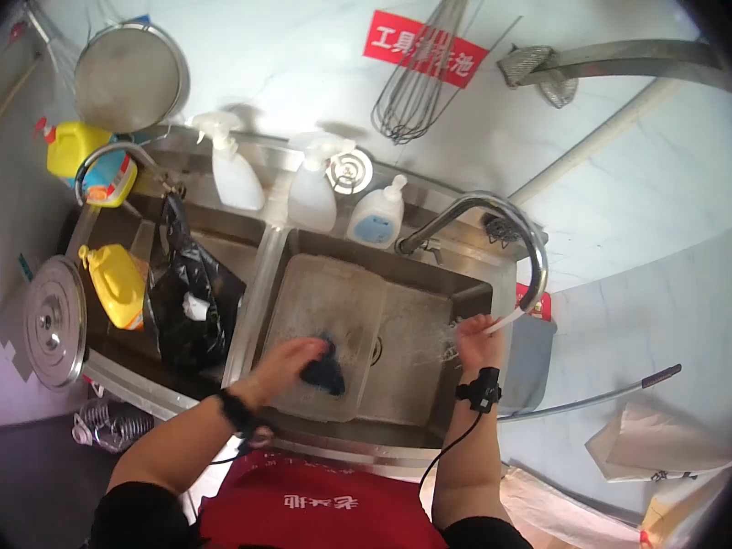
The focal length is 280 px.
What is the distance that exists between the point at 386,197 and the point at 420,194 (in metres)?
0.16

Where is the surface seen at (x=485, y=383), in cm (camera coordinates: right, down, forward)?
(18.6, 16.6, 38.3)

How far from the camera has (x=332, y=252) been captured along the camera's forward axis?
0.74 meters

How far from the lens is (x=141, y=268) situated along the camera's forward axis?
1.791 feet

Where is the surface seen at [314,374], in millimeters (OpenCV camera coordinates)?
(-131, 262, 694)

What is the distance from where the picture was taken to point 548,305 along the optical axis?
3.368ft

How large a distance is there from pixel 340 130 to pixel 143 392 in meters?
0.66

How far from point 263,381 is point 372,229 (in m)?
0.33

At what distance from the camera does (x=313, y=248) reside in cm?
73.2

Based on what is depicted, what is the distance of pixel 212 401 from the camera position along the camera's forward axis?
0.30 meters

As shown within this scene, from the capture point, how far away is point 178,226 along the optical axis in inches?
20.60

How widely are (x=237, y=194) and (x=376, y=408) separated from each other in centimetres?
67.5

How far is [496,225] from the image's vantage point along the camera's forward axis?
0.53m

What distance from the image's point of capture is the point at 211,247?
0.82 metres

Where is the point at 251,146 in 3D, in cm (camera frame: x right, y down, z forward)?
(-23.4, -26.9, 51.0)

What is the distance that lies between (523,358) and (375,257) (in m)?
0.68

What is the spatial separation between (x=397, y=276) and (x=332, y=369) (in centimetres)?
31.2

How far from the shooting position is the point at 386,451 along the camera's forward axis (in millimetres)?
505
